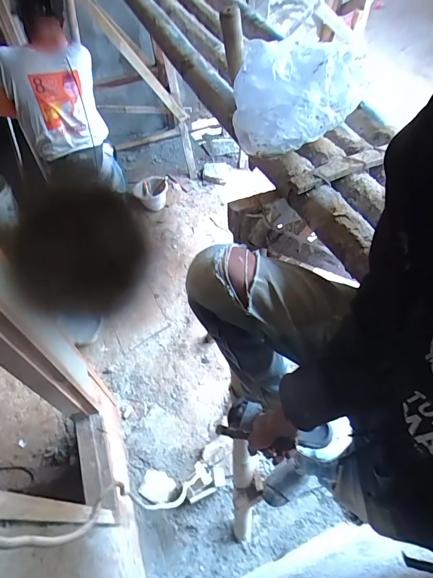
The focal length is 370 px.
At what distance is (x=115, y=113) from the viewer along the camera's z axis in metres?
2.613

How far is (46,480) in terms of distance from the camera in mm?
1763

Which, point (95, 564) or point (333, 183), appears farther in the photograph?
point (95, 564)

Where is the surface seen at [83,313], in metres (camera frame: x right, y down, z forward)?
(-0.784, 0.142, 2.161)

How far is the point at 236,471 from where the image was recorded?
1159 millimetres

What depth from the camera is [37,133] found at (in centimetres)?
157.8

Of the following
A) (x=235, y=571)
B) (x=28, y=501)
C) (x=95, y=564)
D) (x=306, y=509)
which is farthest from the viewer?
(x=306, y=509)

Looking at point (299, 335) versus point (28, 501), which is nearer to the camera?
point (299, 335)

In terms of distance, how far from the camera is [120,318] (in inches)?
86.28

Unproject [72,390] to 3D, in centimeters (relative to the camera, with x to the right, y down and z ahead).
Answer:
(-46.0, 32.2, 116.2)

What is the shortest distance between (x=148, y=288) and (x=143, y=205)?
651 millimetres

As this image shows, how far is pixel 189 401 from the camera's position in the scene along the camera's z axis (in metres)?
1.918

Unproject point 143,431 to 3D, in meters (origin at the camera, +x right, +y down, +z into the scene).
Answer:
(-0.359, 0.705, 1.806)

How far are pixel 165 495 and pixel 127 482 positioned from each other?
18.1cm

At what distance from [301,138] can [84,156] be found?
1.459 m

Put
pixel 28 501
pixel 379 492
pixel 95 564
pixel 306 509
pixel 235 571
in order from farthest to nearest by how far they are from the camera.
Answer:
pixel 306 509, pixel 235 571, pixel 95 564, pixel 28 501, pixel 379 492

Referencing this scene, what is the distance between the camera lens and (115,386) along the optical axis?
6.460ft

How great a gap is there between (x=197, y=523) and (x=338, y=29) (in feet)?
9.203

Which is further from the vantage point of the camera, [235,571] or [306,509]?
[306,509]

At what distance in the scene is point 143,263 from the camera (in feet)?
7.862

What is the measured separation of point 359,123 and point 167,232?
1.946 m

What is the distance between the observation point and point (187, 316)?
221.2cm

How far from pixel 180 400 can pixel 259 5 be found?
2439mm
